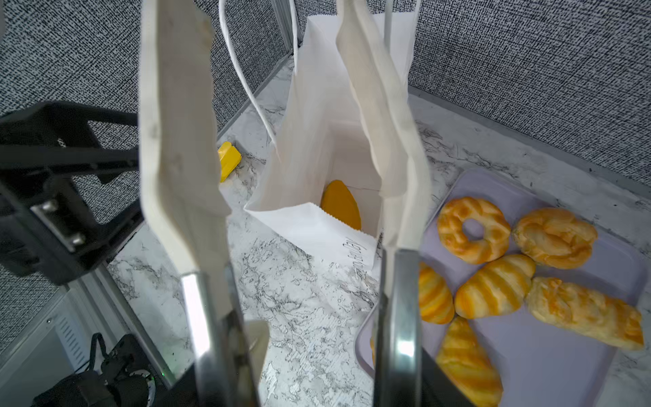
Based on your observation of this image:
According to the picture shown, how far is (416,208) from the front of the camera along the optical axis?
6.4 cm

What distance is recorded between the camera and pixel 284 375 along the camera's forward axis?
1.229 feet

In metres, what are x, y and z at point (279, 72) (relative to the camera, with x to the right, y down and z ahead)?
(-0.097, -0.307, 0.608)

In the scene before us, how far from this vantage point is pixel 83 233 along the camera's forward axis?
0.124 m

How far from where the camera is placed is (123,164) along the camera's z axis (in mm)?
131

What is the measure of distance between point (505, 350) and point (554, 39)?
429 mm

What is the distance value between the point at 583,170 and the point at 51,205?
2.176 feet

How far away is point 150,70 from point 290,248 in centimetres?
40.2

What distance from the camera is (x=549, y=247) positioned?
32.2 centimetres

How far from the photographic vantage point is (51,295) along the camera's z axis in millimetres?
513

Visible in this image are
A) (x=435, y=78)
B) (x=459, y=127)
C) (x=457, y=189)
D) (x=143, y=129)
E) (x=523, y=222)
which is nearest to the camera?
(x=143, y=129)

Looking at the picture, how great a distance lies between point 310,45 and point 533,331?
47.3cm

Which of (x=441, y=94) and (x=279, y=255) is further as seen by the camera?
(x=441, y=94)

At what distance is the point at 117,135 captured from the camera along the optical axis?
18.27 inches

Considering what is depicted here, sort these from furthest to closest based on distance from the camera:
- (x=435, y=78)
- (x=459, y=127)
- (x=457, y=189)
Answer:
(x=435, y=78), (x=459, y=127), (x=457, y=189)

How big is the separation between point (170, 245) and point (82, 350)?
0.646 metres

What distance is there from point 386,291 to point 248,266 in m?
0.427

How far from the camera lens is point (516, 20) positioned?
0.342 m

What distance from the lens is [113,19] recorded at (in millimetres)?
382

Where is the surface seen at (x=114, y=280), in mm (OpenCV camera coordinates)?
(-443, 175, 500)

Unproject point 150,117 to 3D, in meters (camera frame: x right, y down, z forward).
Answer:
(-0.045, -0.020, 0.062)

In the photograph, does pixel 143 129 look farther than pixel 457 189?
No

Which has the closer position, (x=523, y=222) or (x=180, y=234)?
(x=180, y=234)
